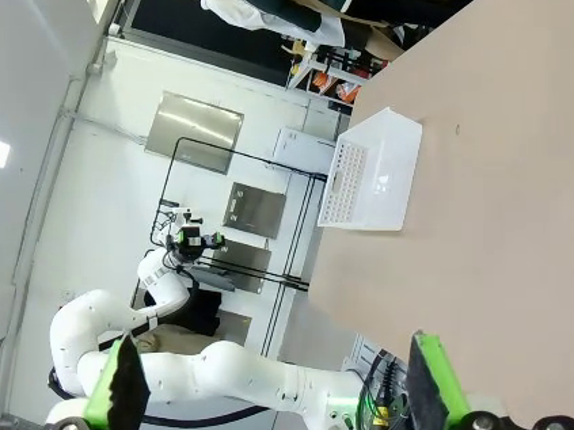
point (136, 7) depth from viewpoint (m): 4.04
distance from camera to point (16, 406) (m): 3.69
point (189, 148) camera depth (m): 4.11
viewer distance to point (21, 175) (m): 3.12
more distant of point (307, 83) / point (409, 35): point (307, 83)
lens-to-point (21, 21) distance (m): 2.40
